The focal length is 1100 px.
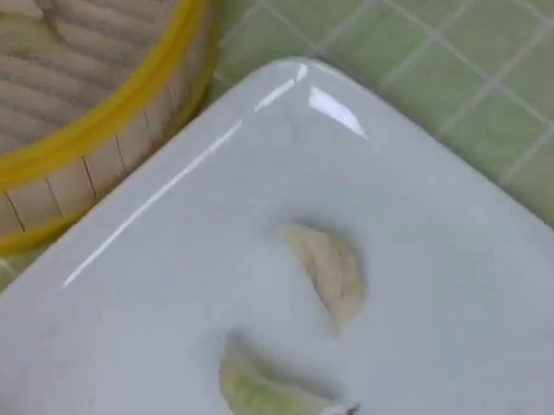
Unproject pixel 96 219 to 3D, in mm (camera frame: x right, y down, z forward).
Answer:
(-83, 6, 506)

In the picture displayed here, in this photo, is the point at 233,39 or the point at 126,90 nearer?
the point at 126,90

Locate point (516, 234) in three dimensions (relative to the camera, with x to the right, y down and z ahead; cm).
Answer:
(11.2, 1.3, 51.0)

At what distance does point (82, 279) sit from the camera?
0.50m

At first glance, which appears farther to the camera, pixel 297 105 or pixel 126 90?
pixel 297 105

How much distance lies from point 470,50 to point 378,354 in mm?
177

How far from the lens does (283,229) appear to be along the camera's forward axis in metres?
0.52

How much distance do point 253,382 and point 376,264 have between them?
0.08 metres

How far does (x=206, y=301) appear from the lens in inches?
19.82

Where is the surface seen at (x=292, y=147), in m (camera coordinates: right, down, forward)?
(0.008, -0.029, 0.538)

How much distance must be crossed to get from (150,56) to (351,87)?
0.341ft

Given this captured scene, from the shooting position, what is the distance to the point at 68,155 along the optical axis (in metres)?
0.47

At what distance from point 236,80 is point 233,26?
0.112 feet

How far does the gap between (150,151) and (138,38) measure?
0.194 feet

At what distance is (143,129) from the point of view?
50.4 centimetres

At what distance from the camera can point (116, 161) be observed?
502 mm

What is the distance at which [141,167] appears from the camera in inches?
20.31

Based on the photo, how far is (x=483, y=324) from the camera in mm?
499

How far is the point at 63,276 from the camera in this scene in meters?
0.50

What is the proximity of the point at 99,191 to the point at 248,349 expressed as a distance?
102mm
